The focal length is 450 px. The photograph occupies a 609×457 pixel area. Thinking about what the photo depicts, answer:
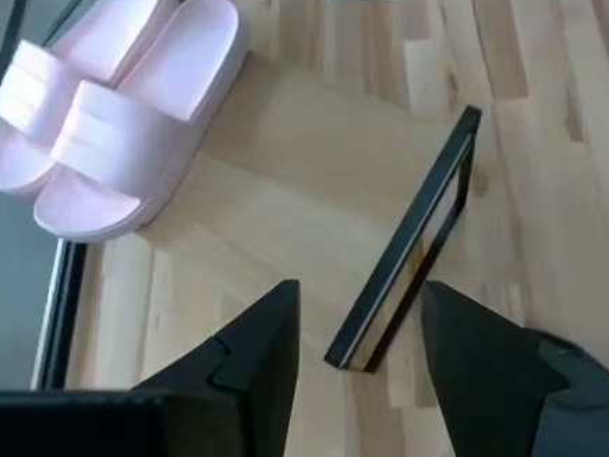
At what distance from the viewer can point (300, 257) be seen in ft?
1.101

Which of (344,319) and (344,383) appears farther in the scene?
(344,383)

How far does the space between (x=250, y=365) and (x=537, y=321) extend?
16.69 inches

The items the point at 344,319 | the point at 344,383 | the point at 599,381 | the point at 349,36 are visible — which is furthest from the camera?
the point at 349,36

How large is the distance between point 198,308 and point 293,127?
24.4cm

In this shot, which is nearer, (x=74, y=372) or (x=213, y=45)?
(x=213, y=45)

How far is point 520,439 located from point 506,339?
0.053 ft

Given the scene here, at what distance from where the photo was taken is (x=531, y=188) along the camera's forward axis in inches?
17.97

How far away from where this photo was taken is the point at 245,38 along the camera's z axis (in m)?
0.406

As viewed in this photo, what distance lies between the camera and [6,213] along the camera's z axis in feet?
5.849

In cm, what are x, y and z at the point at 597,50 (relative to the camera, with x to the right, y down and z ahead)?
(33.1, -20.1, 48.7)

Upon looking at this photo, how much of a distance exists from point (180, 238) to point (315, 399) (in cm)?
20.9

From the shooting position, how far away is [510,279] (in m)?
0.434

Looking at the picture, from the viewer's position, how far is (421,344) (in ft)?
1.433

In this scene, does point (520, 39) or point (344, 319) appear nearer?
point (344, 319)

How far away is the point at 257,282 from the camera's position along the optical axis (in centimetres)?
34.0

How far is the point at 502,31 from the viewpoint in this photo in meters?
0.526

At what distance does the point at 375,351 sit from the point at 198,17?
13.91 inches

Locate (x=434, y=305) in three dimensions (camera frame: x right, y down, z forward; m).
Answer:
(0.027, 0.016, 0.093)

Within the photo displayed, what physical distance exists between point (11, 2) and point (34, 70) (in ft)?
7.870

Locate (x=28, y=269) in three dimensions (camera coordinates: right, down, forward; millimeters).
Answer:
(-992, 148, 1668)

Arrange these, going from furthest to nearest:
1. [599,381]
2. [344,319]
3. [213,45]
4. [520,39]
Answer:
[520,39]
[213,45]
[344,319]
[599,381]

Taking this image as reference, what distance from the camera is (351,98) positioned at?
0.372 m
